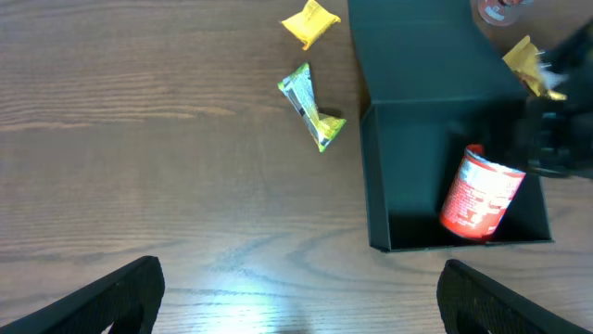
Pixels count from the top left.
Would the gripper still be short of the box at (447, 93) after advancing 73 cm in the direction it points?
No.
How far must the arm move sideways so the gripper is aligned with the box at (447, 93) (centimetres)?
18.7 cm right.
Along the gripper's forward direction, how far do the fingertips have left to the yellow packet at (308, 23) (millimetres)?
433 mm.
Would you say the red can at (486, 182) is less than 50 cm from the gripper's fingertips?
Yes.
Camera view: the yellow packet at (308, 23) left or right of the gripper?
Right.
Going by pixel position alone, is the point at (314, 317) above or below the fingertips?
Below.
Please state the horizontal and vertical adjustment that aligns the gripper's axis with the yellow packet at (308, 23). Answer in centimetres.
1.4 cm right / 6.7 cm up.
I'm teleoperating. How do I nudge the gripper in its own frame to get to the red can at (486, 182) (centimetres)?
21.8 cm right / 9.6 cm down / 23.3 cm forward.
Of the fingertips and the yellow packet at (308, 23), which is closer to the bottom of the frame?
The fingertips.
